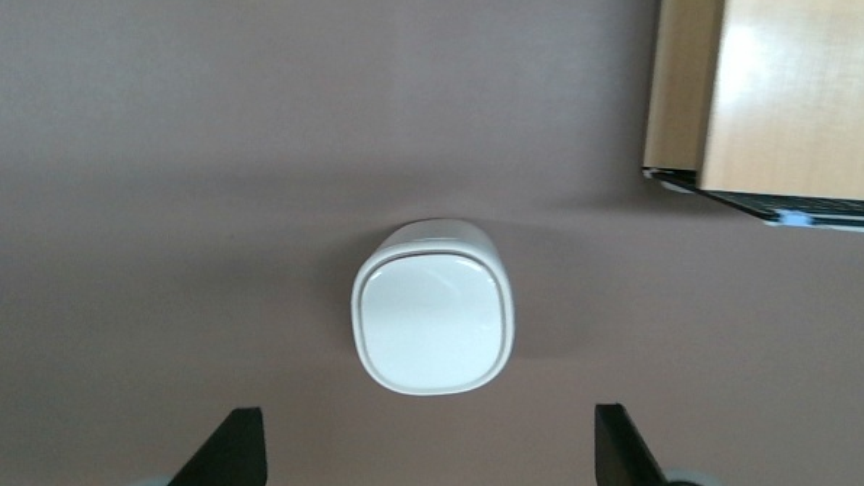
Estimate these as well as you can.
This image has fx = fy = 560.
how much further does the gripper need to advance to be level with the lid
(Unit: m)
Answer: Estimated 0.295 m.
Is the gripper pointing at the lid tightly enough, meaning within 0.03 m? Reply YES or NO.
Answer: NO.
